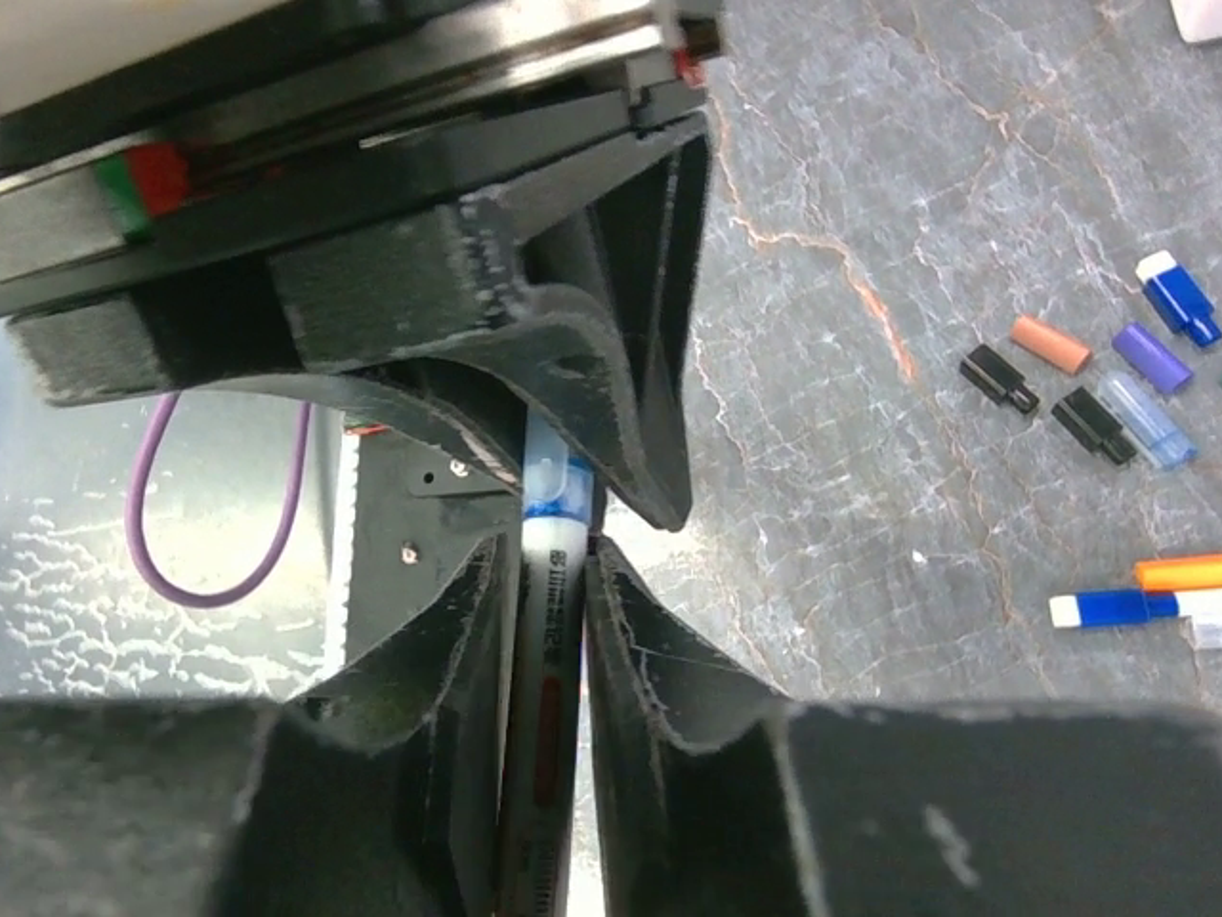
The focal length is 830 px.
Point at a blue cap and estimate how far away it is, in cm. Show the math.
Pixel: (1175, 295)
Edge pixels: (1147, 256), (1210, 344)
Size in pixels = √((1210 − 1147)² + (344 − 256)²) = 108 px
True size ≈ 4.3 cm
Depth = focal length × true size / size in pixels = 830 × 4.3 / 108 = 33.0 cm
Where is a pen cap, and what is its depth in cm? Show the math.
Pixel: (1123, 396)
Edge pixels: (1107, 377), (1182, 463)
Size in pixels = √((1182 − 1107)² + (463 − 377)²) = 114 px
True size ≈ 4.3 cm
Depth = focal length × true size / size in pixels = 830 × 4.3 / 114 = 31.3 cm
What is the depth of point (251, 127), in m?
0.073
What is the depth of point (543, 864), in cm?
11.5
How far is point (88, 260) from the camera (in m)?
0.079
